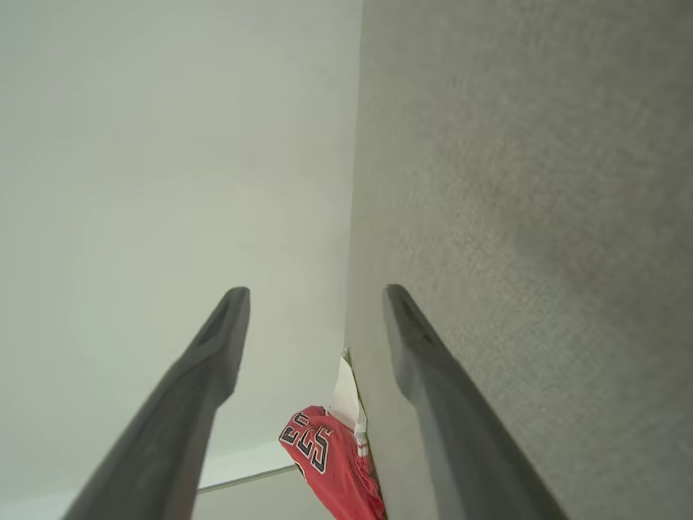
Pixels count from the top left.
Question: Looking at this photo, what's the depth of the spot at 671,310? Roughly is fine.
Answer: 90 millimeters.

Question: Out of the spot at 546,184 and the spot at 12,374, which is closer in?
Answer: The spot at 546,184.

Question: What's the distance from my viewpoint to the spot at 71,415? Roughly is fine.
Answer: 772 millimeters.

Question: Tell me how far into the scene the spot at 589,367 sits, measured from the camera. Roughly is fine.
Answer: 116 millimeters.

Question: Distance of the spot at 167,439 from the lens? Roughly is fine.
Answer: 63 millimeters.

